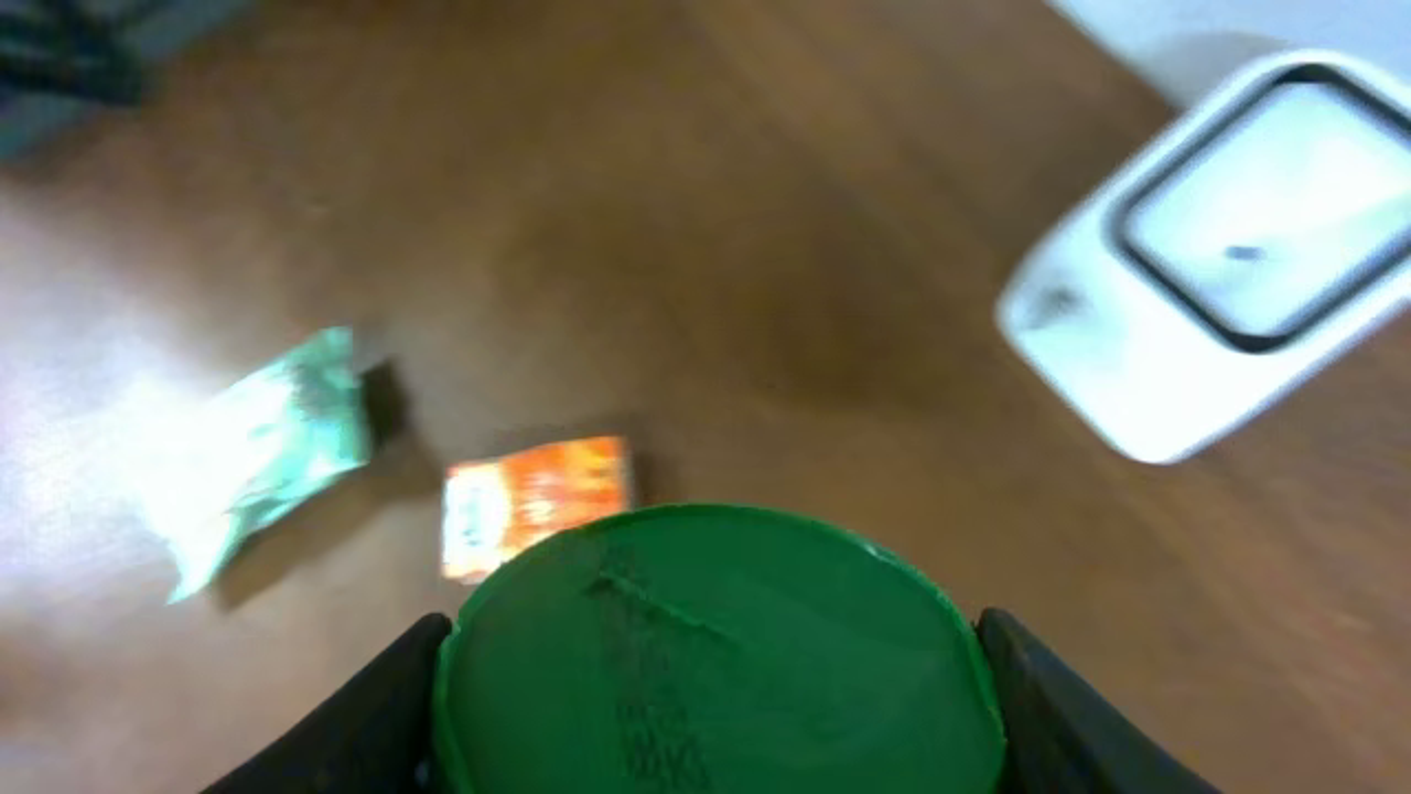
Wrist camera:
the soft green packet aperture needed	0.060 m
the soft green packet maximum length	0.111 m
